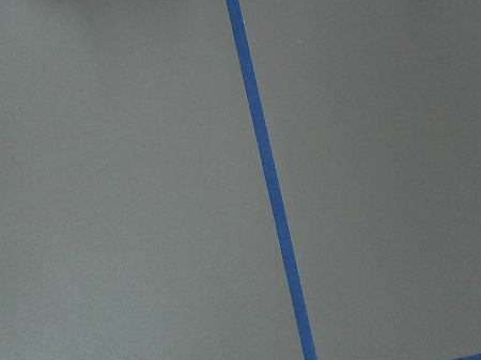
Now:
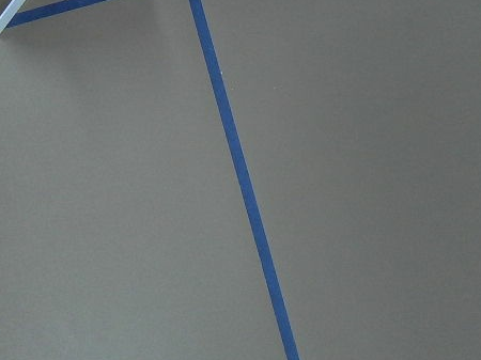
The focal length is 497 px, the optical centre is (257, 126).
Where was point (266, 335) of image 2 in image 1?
[276, 297]
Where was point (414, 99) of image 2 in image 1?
[445, 62]
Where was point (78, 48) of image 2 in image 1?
out of view
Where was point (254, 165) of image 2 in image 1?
[274, 121]
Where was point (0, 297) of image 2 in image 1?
[3, 244]
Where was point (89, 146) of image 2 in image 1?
[101, 93]
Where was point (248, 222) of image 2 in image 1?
[264, 181]
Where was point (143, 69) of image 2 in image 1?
[161, 14]
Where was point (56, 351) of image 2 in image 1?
[59, 302]
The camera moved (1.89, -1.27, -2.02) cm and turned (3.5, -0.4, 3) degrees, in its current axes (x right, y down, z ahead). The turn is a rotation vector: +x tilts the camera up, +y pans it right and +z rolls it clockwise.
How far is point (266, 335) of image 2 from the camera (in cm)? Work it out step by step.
Same point in image 1: (276, 297)
Lens distortion: small
With the camera's turn undone = (276, 297) rotated by (-3.5, 0.4, -3) degrees = (290, 330)
Disparity in x = 290 - 266 = 24 px
Pixels from centre = 290 - 257 = 33 px
Depth = (focal length * move right - pixels from centre * move ahead) / disparity = (497 * 1.89 - 33 * (-2.02)) / 24 = (939.33 - (-66.66)) / 24 = 1005.99 / 24 = 41.9 cm
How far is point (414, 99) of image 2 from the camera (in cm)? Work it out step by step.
Same point in image 1: (445, 62)
Lens distortion: small
With the camera's turn undone = (445, 62) rotated by (-3.5, 0.4, -3) degrees = (445, 83)
Disparity in x = 445 - 414 = 31 px
Pixels from centre = 445 - 257 = 188 px
Depth = (focal length * move right - pixels from centre * move ahead) / disparity = (497 * 1.89 - 188 * (-2.02)) / 31 = (939.33 - (-379.76)) / 31 = 1319.09 / 31 = 42.6 cm
